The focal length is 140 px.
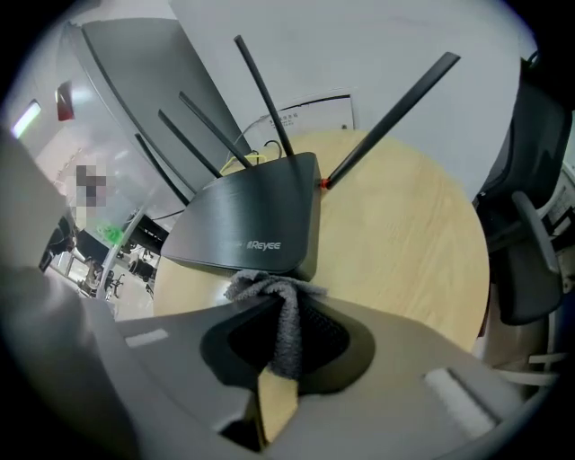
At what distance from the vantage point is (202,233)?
0.154 metres

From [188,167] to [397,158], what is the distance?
57.8cm

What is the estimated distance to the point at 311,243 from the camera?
10.7cm

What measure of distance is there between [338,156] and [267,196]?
6.67 inches

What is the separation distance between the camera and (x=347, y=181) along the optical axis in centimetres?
17.5

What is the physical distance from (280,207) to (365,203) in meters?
0.099

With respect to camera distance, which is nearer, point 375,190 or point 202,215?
point 375,190

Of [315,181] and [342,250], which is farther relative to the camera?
[315,181]

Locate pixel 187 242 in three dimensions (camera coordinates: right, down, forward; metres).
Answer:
(-0.136, 0.021, 0.157)

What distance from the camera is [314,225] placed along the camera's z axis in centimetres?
12.1

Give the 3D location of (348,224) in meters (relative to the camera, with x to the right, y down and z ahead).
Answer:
(0.064, -0.003, 0.138)

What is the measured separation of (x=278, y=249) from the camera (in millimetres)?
102

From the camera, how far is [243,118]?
1.309 ft

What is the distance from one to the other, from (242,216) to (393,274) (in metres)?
0.156

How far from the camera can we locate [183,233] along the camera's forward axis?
0.175m

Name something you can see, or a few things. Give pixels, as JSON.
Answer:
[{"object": "small grey cloth", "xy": [287, 331]}]

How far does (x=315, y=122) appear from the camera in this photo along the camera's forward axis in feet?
1.076

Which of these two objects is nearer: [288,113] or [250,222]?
[250,222]
